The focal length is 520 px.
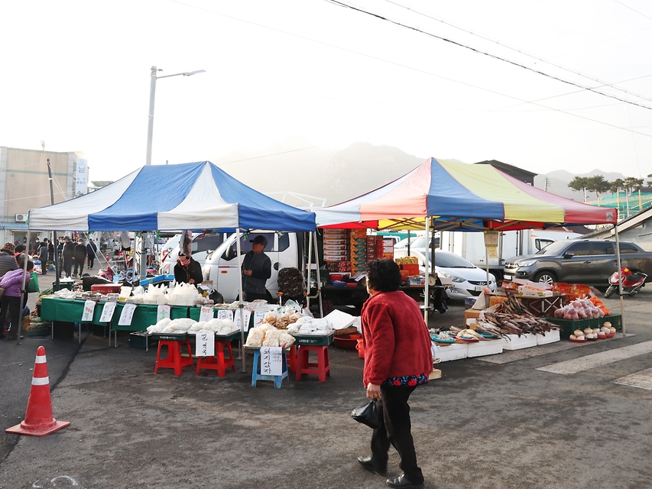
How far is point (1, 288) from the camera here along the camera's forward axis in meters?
9.51

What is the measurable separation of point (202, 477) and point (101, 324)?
608 centimetres

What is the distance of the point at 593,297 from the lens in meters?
11.1

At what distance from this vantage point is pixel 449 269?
576 inches

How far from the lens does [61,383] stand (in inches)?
265

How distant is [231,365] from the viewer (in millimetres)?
7440

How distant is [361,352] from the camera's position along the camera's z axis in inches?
265

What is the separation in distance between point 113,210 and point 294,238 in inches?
161

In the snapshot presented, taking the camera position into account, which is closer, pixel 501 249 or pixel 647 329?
pixel 647 329

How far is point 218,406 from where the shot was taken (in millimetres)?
5734

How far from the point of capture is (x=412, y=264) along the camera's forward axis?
12.1m

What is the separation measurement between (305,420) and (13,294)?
6.96 meters

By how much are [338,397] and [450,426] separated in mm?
1470

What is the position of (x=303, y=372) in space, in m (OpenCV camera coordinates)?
(-0.29, 1.69, 6.88)

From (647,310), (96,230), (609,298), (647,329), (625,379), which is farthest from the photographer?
(609,298)

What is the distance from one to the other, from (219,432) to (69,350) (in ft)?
17.0

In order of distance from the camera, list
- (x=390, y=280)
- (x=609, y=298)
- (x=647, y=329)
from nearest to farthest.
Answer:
(x=390, y=280), (x=647, y=329), (x=609, y=298)

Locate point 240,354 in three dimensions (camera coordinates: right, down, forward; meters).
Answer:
(-1.38, 1.77, 8.43)

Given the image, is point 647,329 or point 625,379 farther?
point 647,329

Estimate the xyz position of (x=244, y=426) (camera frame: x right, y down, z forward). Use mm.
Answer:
(-788, 1776, 5099)

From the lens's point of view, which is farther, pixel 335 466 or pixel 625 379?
pixel 625 379

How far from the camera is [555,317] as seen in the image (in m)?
10.2

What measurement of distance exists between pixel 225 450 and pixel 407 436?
166cm
